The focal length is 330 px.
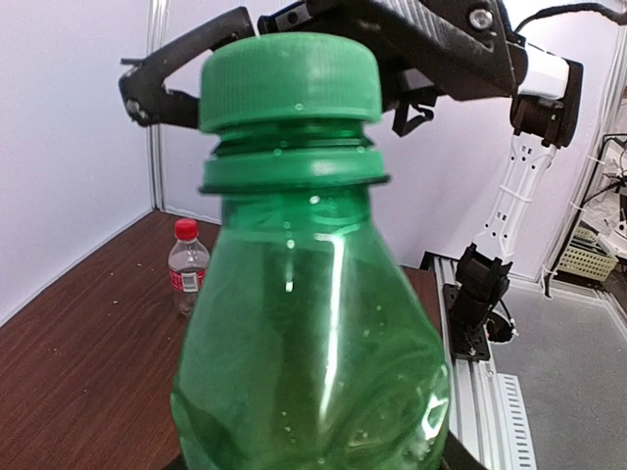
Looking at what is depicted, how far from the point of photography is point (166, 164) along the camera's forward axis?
775 mm

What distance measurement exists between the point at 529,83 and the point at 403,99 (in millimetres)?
254

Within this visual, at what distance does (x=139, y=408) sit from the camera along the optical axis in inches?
12.87

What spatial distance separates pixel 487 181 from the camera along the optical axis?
635 mm

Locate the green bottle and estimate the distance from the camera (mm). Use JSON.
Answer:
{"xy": [313, 333], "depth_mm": 53}

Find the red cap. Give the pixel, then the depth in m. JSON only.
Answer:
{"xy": [185, 229], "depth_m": 0.407}

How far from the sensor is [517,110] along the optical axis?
0.379 meters

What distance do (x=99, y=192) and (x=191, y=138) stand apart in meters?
0.256

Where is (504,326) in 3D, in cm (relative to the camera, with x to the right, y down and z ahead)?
(33.6, 15.0, 53.3)

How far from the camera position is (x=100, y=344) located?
0.395 metres

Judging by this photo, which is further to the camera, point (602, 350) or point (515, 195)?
point (602, 350)

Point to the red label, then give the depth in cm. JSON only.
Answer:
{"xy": [176, 279], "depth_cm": 42.8}

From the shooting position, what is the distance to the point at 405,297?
0.209ft

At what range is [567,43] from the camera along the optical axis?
1.458 feet

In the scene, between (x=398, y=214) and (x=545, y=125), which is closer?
(x=545, y=125)

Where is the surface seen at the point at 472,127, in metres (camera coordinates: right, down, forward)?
(0.305, -0.238, 0.591)

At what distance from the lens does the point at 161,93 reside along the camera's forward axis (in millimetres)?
90

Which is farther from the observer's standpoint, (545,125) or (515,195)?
(515,195)

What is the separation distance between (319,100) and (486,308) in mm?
538

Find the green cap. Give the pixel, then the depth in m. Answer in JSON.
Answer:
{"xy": [289, 83], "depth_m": 0.053}

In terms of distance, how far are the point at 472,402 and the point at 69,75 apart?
869mm
